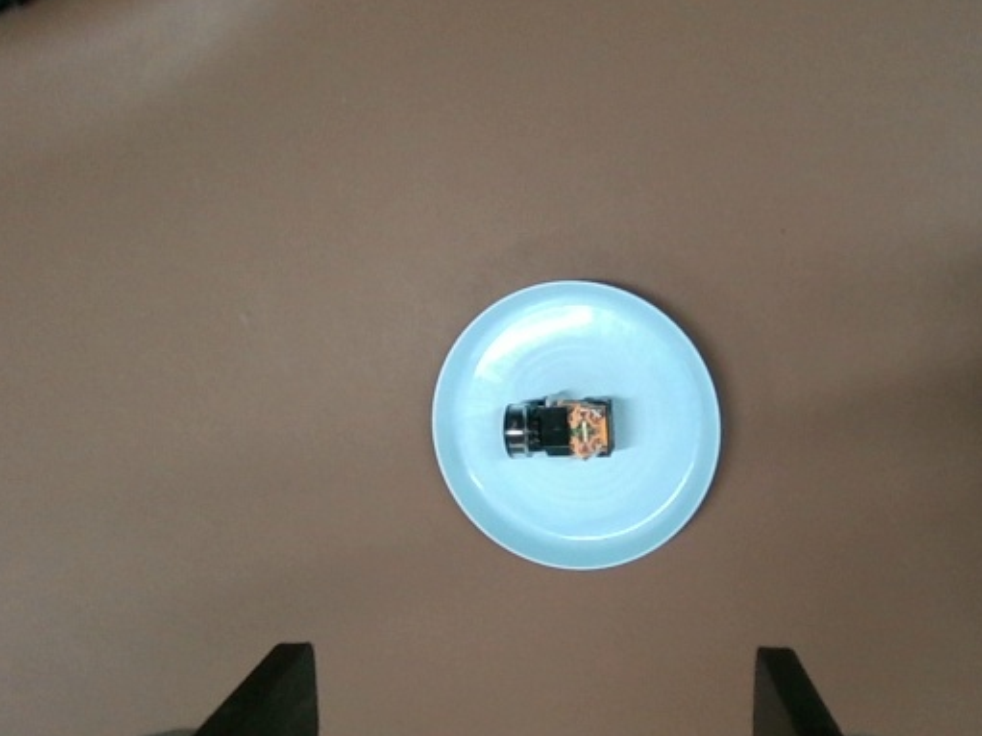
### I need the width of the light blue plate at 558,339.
185 mm

